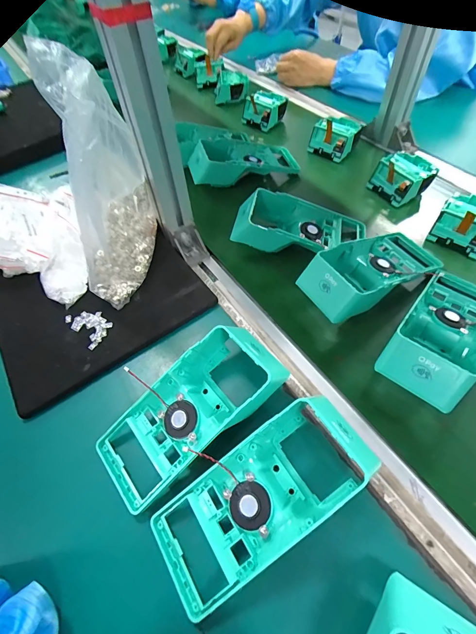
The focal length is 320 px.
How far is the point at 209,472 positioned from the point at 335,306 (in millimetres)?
221

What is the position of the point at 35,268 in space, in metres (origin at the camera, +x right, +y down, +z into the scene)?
(-0.265, -0.064, 0.420)

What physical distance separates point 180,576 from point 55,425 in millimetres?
198

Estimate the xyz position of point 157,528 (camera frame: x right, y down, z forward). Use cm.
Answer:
(-6.9, 18.1, 27.3)

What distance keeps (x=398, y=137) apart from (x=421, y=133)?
0.661ft

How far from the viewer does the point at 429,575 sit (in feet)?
0.820

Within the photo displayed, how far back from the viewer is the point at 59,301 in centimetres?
40.9

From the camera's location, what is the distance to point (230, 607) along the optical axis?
24.6 cm

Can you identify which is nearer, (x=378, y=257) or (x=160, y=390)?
(x=160, y=390)

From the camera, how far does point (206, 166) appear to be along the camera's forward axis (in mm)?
532

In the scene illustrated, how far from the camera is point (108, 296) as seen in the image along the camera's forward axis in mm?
406

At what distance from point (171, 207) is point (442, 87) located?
2.234 feet

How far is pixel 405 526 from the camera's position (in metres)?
0.269

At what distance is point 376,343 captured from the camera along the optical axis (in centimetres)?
37.5

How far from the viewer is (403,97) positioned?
534 mm

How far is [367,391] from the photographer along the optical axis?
34.5 cm

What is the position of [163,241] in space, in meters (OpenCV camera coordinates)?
(-0.108, -0.110, 0.468)

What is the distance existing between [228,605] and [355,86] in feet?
2.998

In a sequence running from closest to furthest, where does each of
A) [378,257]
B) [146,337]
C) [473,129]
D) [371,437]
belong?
[371,437] → [146,337] → [378,257] → [473,129]

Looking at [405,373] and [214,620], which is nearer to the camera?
[214,620]

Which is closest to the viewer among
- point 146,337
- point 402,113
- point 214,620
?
point 214,620

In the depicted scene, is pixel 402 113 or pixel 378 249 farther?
pixel 402 113

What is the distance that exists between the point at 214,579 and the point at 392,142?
692 mm
